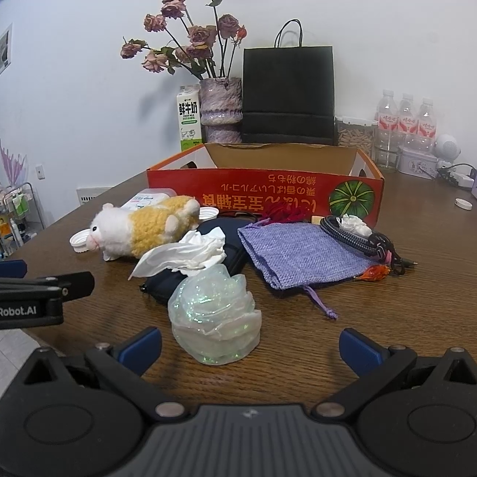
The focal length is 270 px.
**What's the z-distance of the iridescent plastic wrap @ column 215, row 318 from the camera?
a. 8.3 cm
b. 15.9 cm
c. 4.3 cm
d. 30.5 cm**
b

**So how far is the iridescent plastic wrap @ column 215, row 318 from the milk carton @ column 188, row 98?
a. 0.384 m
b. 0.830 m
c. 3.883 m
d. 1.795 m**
b

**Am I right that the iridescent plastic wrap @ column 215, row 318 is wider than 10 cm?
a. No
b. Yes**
a

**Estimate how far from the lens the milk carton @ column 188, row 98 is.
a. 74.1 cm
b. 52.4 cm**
a

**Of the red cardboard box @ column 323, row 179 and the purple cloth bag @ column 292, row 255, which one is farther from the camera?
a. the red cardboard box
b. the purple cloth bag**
a

